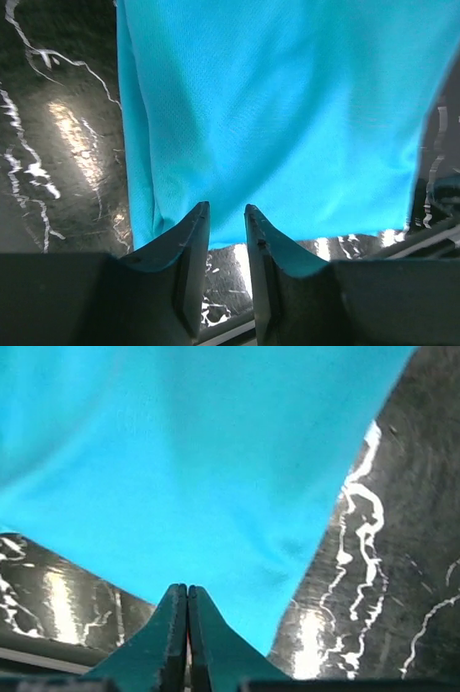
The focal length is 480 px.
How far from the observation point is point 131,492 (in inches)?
8.77

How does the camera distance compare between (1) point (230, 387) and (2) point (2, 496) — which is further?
(2) point (2, 496)

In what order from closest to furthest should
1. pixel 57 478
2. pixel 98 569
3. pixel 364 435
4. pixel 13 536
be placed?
pixel 364 435, pixel 57 478, pixel 98 569, pixel 13 536

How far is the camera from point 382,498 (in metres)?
0.229

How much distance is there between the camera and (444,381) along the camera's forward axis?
0.656 feet

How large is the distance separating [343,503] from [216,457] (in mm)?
68

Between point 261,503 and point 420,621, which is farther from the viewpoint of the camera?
point 420,621

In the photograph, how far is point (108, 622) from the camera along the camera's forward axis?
306 millimetres

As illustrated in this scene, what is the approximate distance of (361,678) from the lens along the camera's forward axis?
286 millimetres

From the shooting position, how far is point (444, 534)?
232 millimetres

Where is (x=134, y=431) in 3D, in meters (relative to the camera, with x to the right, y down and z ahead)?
(-0.042, -0.038, 0.209)

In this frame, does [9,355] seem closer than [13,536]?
Yes

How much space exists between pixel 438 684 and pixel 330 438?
0.171 meters

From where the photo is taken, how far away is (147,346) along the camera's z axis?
19.4cm

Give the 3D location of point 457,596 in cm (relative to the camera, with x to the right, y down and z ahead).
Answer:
(11.3, 3.9, 24.7)

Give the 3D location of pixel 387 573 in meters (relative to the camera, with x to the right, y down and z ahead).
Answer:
(0.078, 0.027, 0.248)

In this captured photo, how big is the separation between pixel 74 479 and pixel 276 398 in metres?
0.101

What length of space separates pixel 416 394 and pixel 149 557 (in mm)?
140

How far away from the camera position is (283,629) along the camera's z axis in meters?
0.280

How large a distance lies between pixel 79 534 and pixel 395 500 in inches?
6.09

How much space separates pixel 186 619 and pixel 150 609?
7.43 inches

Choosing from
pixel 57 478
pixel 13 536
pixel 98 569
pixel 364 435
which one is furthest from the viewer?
pixel 13 536

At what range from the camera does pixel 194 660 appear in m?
0.088
